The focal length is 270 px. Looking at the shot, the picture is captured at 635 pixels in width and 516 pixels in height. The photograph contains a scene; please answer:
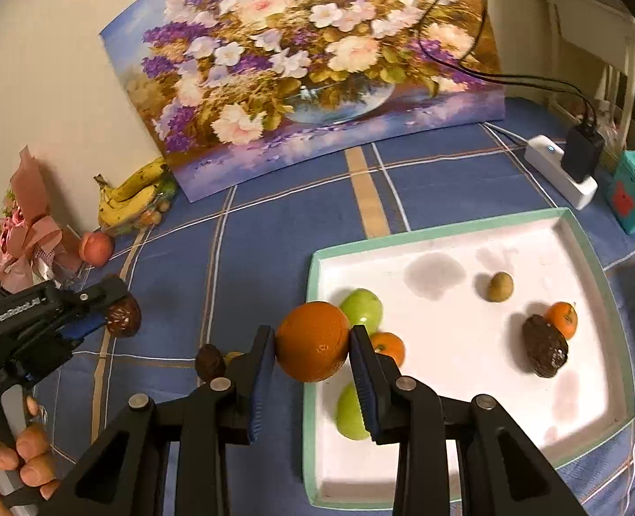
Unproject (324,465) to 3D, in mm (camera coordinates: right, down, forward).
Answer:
(7, 170, 177)

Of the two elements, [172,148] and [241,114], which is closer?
[241,114]

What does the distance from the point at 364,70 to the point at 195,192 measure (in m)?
0.35

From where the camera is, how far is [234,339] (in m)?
0.27

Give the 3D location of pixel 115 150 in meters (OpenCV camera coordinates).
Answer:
(-0.429, -0.233, 0.430)

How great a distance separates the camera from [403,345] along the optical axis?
199 millimetres

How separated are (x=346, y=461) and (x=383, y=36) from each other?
0.49m

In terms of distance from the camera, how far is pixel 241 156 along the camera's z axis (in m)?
0.41

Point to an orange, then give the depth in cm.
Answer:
(313, 341), 11.3 cm

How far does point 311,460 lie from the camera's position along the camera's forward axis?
16.5 centimetres

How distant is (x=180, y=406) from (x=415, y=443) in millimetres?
69

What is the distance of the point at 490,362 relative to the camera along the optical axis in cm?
18.2

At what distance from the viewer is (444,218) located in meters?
0.27

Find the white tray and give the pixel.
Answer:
(586, 242)

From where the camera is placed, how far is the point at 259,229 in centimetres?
35.4

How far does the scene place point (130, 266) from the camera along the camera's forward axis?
1.374 feet

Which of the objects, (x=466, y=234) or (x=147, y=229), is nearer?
(x=466, y=234)

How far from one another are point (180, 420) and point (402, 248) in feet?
0.79
